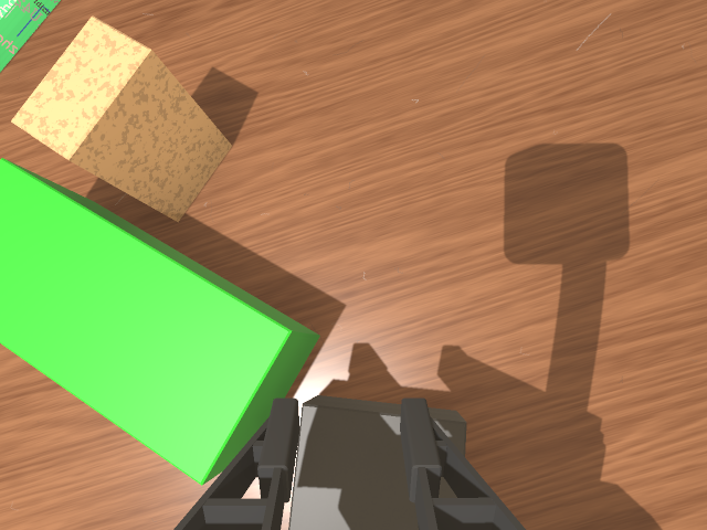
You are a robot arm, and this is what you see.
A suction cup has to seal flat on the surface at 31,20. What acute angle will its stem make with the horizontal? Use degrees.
0 deg
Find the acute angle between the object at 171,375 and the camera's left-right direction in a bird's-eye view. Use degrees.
30 deg
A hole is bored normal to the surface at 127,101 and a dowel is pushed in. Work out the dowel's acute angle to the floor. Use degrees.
0 deg
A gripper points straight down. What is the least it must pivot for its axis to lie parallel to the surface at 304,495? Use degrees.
90 deg
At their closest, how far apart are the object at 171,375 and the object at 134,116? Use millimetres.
13 mm
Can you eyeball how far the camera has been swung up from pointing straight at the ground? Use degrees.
12 deg
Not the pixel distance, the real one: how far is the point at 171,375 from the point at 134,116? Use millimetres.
102 mm
